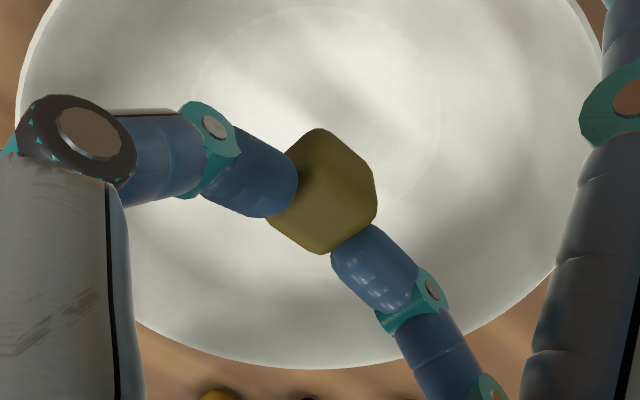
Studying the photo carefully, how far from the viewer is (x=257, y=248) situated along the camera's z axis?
189 mm

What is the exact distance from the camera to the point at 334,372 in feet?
0.853

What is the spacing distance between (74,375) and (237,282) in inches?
5.59

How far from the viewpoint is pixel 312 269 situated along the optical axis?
0.632 feet

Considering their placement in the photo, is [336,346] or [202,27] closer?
[202,27]

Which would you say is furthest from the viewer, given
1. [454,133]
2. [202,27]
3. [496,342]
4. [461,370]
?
[496,342]

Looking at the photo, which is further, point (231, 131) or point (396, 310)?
point (396, 310)

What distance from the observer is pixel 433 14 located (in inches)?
5.35

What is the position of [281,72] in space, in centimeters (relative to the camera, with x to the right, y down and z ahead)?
(-1.2, -3.8, 15.1)

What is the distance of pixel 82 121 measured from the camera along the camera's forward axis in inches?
2.63

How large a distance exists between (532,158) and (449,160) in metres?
0.027

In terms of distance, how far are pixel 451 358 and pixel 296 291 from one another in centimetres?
8.8

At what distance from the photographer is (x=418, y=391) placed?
0.892ft

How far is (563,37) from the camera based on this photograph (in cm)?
11.1

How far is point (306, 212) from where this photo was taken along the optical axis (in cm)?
11.1

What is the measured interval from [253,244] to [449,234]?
0.235 ft

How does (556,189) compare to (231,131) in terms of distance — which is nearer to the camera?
(231,131)

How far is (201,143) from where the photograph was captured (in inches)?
3.43

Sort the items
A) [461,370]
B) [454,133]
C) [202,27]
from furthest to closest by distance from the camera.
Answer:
[454,133], [202,27], [461,370]

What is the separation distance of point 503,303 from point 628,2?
0.361 feet

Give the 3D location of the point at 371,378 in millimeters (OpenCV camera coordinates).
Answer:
(27, 94, 264)

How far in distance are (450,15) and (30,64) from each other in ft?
0.338

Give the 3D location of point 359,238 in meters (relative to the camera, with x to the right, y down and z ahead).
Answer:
(0.009, 0.009, 0.116)
